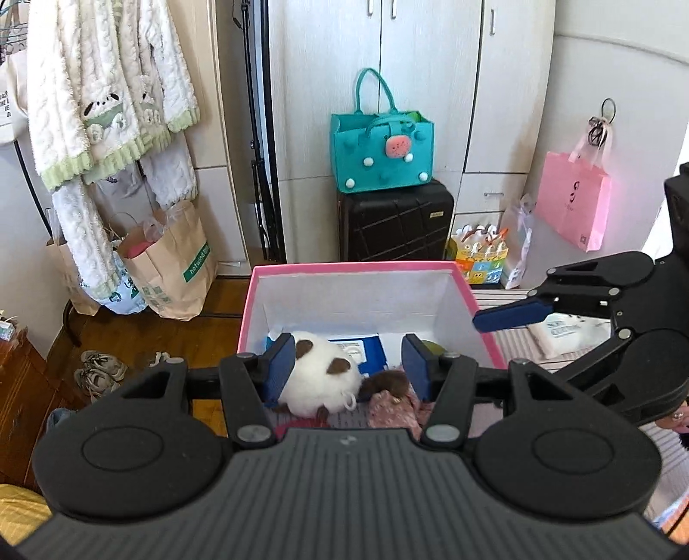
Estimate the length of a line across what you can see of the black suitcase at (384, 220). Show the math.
Real size: about 35.9 cm
Opposite edges: (338, 221), (451, 219)
Size in pixels = sqrt((451 - 338)^2 + (221 - 219)^2) = 113 px
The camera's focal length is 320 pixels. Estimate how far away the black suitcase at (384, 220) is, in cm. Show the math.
Depth = focal length * real size / size in pixels = 320 * 35.9 / 113 = 101.7 cm
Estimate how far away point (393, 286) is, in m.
0.32
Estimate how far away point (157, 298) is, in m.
0.91
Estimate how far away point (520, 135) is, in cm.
104.6
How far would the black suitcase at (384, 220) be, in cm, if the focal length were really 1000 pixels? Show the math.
Depth = focal length * real size / size in pixels = 1000 * 35.9 / 113 = 317.7 cm
